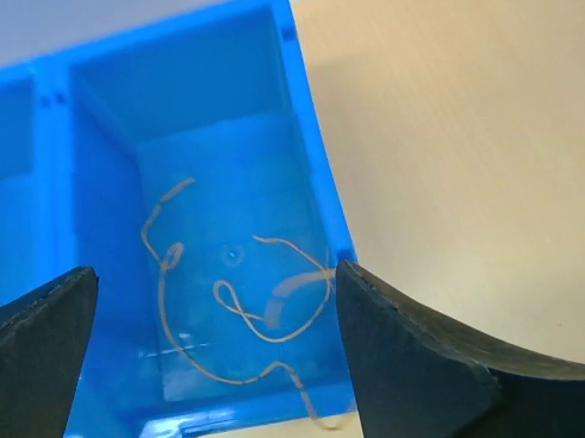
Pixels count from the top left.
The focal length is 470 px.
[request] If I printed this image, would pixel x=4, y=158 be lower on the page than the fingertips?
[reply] No.
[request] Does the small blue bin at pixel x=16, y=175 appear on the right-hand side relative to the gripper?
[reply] No
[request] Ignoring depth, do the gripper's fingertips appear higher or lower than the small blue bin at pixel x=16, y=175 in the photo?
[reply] Lower.
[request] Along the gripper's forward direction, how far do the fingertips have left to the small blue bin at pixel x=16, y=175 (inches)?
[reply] 7.8 inches forward.
